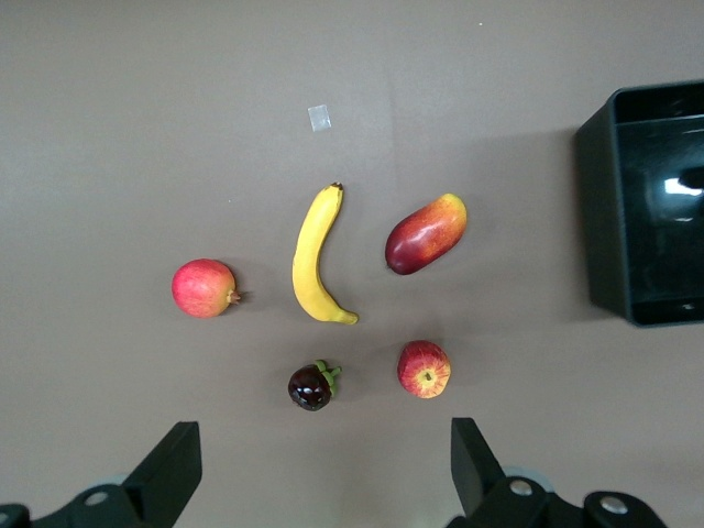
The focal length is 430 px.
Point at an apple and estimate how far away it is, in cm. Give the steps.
Location: (424, 369)
Edges: (415, 395), (433, 342)
Apparent size = sqrt((433 - 415)^2 + (395 - 342)^2) = 56 px
True size ≈ 7.1 cm
Distance = focal length * true size / apparent size = 430 * 7.1 / 56 = 54.5 cm
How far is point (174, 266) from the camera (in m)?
0.593
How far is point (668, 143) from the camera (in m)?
0.531
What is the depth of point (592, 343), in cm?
58.8
